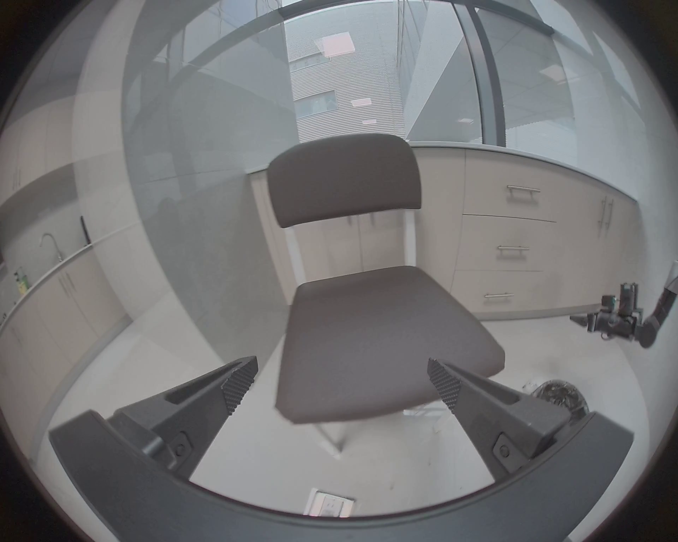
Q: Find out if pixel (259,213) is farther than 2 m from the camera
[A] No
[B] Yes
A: [A] No
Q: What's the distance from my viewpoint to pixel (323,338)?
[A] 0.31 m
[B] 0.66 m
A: [A] 0.31 m
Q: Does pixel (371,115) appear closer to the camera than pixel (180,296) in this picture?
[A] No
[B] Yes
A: [A] No
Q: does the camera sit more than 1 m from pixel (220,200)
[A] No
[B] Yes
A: [A] No
